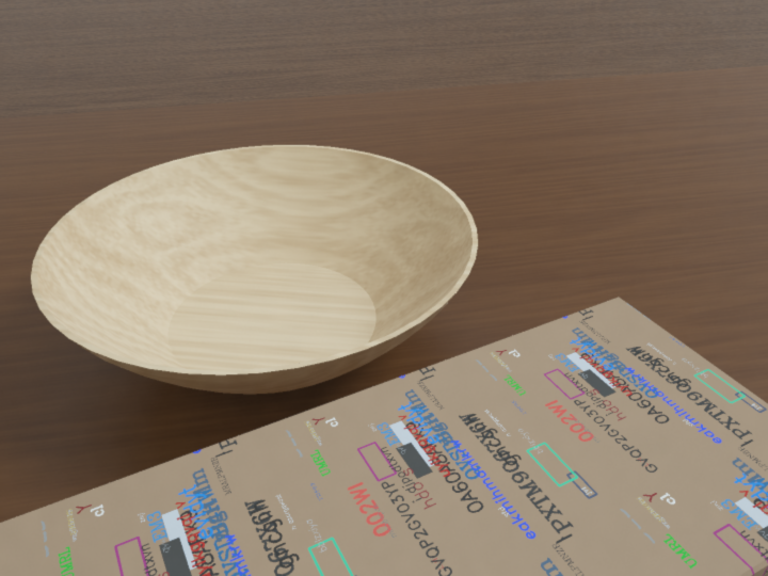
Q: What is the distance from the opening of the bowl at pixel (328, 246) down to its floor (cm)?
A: 4.7 cm
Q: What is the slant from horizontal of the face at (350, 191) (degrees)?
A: 50 degrees
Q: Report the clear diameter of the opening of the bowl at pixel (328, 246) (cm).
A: 17.5 cm
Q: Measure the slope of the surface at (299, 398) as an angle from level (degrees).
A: 0 degrees
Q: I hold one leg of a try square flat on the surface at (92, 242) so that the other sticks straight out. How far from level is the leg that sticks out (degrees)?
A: 37 degrees
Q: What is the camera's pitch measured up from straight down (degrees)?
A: 55 degrees
